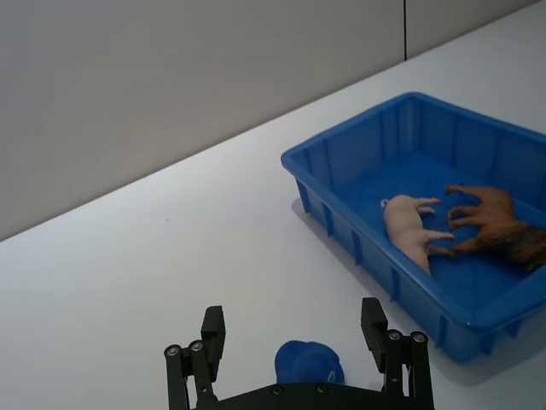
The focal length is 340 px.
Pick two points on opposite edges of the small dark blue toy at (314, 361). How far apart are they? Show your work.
Real span ≈ 4.4 cm
Edge pixels: (275, 361), (339, 362)
Span in the image = √((339 − 275)² + (362 − 361)²) = 64 px
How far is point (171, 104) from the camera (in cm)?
50.8
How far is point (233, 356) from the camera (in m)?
0.27
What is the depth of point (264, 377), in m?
0.25
